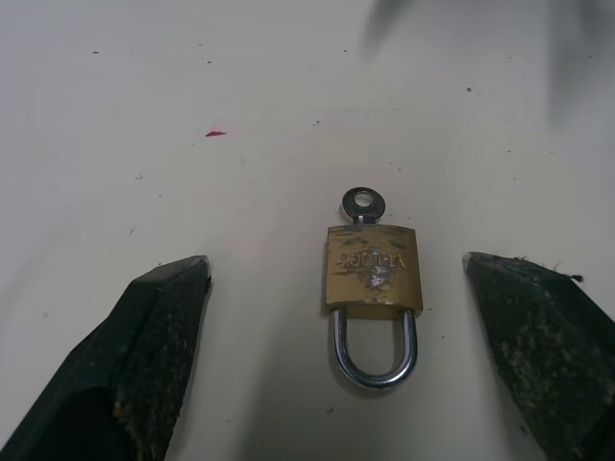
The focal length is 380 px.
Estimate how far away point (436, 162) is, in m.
0.125
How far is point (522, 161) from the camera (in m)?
0.125
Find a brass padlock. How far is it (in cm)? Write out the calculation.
Position in the image: (372, 258)
Edges: (326, 288), (420, 288)
Apparent size = 420 − 326 = 94 px
Physical size ≈ 2.3 cm
Depth = focal length × physical size ÷ apparent size = 380 × 2.3 ÷ 94 = 9.3 cm
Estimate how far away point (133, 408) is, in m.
0.061
